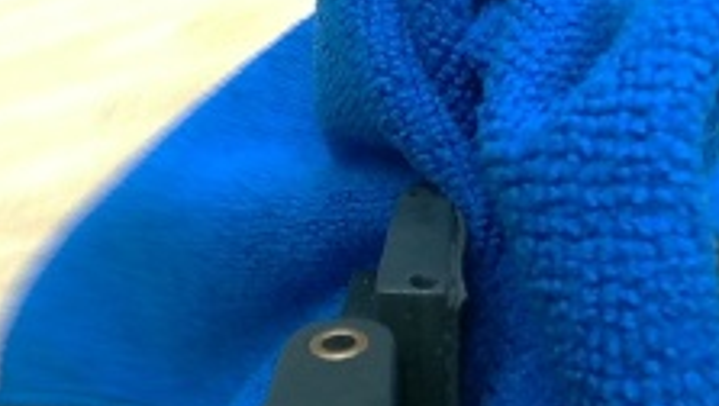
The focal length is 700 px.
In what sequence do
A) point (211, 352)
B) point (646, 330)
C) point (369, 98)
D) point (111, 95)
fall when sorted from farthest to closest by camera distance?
point (111, 95) → point (211, 352) → point (369, 98) → point (646, 330)

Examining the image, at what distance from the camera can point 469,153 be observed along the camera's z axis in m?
0.096

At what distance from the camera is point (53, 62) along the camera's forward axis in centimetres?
25.0

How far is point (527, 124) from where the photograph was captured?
0.255 ft

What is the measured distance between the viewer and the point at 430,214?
96 mm

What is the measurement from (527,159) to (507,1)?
1.22 inches

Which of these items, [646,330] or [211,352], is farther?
[211,352]

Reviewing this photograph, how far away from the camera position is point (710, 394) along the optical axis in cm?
6.4

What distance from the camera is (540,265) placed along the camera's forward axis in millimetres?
72

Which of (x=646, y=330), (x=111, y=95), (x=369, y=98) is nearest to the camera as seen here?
(x=646, y=330)

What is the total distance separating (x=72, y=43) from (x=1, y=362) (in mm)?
117

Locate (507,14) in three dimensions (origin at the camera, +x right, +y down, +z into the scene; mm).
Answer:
(20, -25, 91)

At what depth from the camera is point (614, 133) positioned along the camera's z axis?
2.65 inches

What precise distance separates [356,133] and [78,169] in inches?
5.09

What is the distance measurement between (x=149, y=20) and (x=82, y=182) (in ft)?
0.230

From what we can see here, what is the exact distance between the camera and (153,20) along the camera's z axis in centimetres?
25.8

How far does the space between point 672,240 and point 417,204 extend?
0.134 ft

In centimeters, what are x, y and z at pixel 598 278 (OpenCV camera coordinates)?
(2.4, 0.8, 6.7)

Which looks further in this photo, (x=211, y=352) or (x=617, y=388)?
(x=211, y=352)

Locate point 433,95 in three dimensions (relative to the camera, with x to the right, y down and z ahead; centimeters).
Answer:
(1.1, -1.5, 9.8)

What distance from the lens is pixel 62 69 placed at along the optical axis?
0.248 metres

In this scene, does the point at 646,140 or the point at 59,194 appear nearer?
the point at 646,140

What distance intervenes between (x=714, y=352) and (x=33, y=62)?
0.793ft
